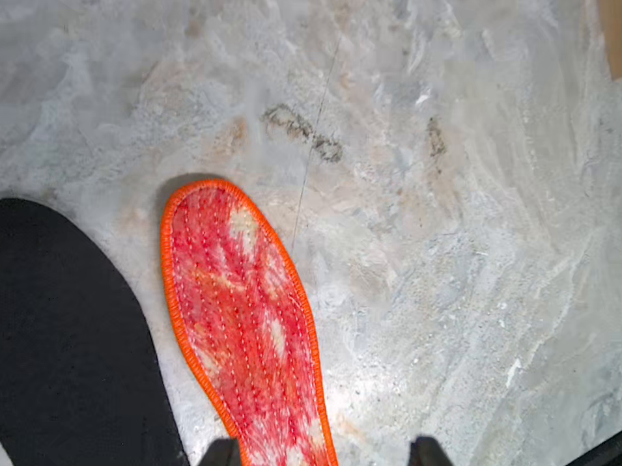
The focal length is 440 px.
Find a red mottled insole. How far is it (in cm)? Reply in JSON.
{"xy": [240, 311], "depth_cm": 24.9}
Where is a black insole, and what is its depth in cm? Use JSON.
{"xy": [53, 352], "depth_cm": 21.3}
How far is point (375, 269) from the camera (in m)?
0.291
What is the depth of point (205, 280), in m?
0.242
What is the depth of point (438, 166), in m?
0.317
